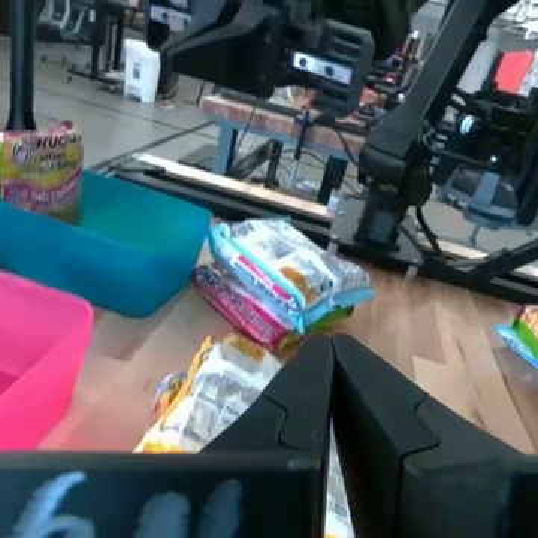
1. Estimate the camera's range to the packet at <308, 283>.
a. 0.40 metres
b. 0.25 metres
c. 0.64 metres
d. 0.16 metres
a
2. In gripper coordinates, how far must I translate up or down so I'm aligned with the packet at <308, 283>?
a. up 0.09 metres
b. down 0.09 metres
b
